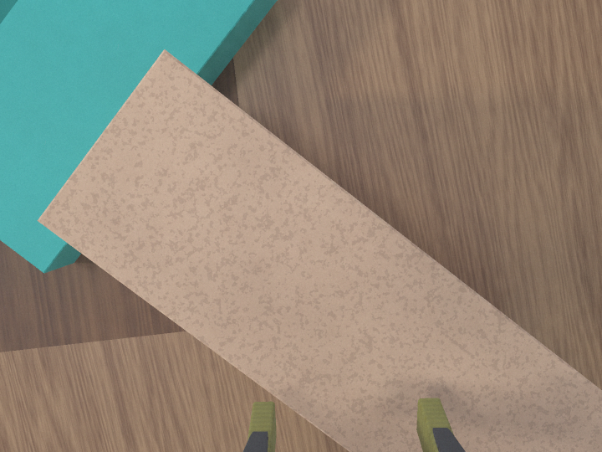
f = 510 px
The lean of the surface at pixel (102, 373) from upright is 90 degrees.
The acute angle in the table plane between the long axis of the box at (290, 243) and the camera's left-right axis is 38 degrees.
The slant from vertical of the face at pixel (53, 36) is 90 degrees.
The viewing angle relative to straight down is 4 degrees.
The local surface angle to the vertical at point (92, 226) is 90 degrees.
